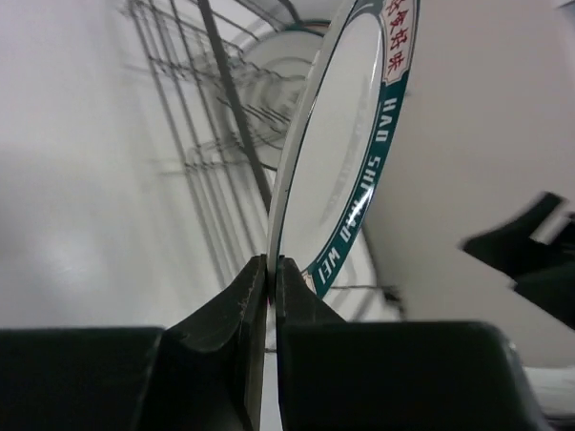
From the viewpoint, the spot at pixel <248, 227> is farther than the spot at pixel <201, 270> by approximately 10.0 centimetres.
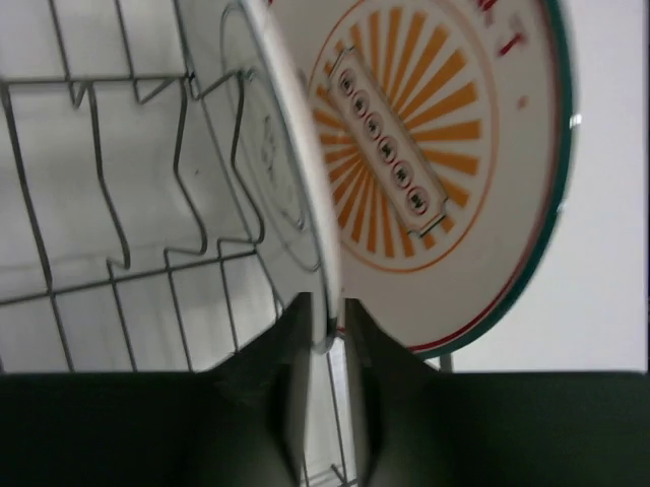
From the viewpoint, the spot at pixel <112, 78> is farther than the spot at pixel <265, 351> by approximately 14.3 centimetres.
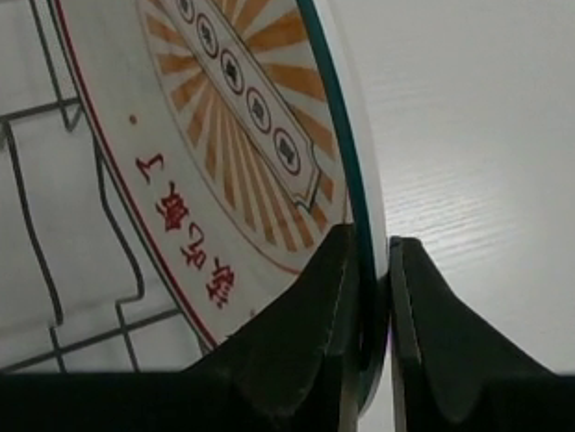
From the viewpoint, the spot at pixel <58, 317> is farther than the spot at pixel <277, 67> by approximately 21.2 centimetres.
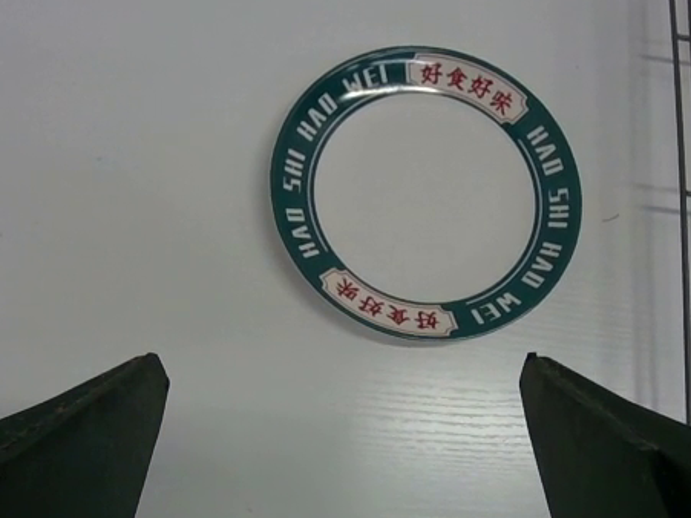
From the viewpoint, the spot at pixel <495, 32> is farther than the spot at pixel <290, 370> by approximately 7.3 centimetres.
